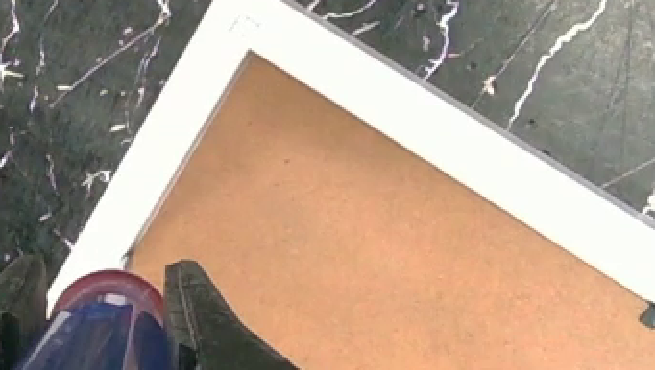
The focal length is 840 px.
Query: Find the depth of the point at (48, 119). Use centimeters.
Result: 25.3 cm
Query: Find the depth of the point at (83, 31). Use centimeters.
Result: 24.4 cm
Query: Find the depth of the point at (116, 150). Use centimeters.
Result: 25.3 cm
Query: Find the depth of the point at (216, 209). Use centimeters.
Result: 24.8 cm
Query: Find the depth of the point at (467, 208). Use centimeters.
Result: 23.9 cm
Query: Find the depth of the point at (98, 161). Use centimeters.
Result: 25.5 cm
